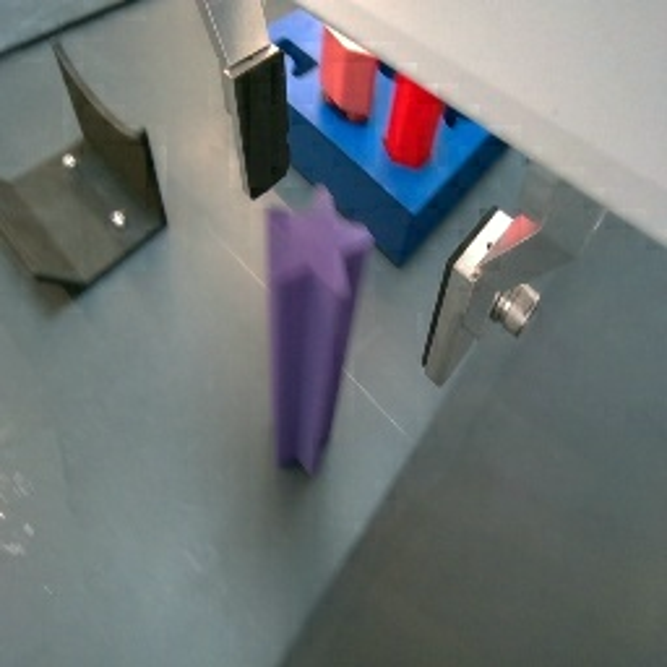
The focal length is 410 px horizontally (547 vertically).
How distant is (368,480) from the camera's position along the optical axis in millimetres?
276

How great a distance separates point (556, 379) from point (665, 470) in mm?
77

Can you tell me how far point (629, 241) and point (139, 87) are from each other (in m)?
0.472

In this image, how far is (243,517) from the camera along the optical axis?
25.8 cm

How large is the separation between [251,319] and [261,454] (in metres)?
0.085

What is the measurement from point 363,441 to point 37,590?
20.7cm

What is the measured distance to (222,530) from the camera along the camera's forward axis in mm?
254

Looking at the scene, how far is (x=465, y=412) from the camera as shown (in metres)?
0.275

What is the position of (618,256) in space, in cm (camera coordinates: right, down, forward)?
(21.4, -4.2, 29.5)

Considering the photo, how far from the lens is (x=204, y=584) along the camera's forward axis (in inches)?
9.44

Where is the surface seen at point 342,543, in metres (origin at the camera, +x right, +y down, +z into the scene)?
(0.011, 0.100, 0.257)

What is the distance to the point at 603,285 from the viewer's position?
0.928 ft

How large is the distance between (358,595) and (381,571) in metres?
0.016

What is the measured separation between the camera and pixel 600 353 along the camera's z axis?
24.1 cm

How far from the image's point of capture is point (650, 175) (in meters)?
0.062

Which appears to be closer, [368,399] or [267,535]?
[267,535]

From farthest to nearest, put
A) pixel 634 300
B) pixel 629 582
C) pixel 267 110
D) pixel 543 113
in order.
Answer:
pixel 634 300 → pixel 629 582 → pixel 267 110 → pixel 543 113

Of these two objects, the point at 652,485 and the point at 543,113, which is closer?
the point at 543,113

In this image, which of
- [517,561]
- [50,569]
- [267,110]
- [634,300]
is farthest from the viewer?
[634,300]

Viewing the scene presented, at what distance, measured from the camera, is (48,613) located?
8.90 inches

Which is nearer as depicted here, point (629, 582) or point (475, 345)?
point (629, 582)

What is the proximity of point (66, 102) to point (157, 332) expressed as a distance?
246mm

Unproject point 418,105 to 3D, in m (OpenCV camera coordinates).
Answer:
(0.070, -0.131, 0.310)
